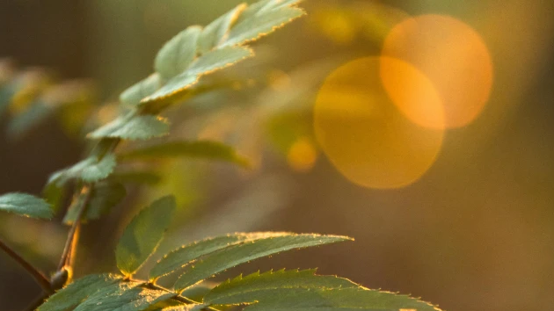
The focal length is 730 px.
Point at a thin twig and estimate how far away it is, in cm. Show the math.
Position in the image: (75, 227)
Opposite edges: (60, 270), (90, 185)
Size in the image = √((90 − 60)² + (270 − 185)²) = 90 px
Actual size ≈ 2.9 cm
Depth = focal length × actual size ÷ size in the image = 730 × 2.9 ÷ 90 = 23.5 cm
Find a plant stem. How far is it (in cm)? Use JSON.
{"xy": [22, 262], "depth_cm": 21.7}
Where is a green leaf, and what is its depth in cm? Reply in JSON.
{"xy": [318, 298], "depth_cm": 16.8}
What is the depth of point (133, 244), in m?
0.219
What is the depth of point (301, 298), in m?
0.169
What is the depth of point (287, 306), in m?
0.169
